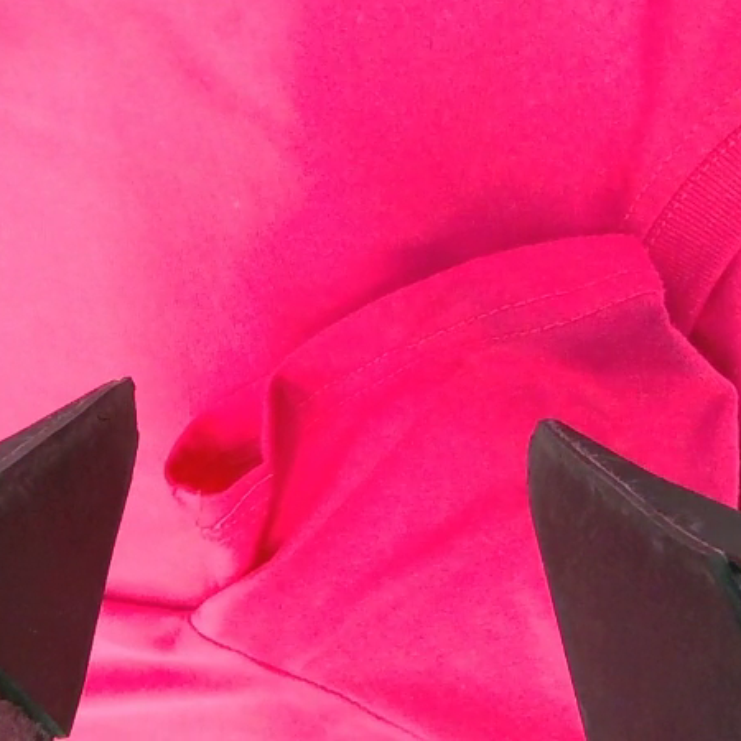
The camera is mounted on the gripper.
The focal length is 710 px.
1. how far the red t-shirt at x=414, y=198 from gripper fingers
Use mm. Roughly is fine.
66 millimetres from the fingertips.
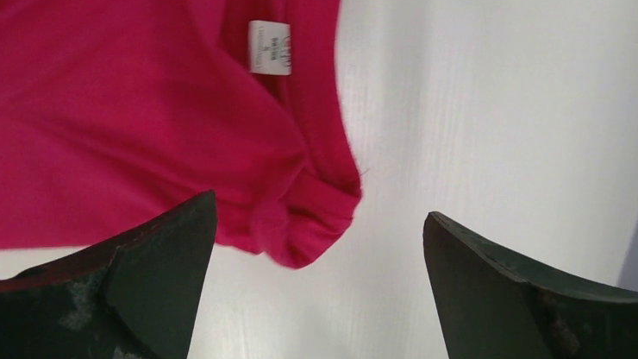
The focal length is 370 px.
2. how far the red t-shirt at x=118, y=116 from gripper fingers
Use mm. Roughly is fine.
130 millimetres from the fingertips.
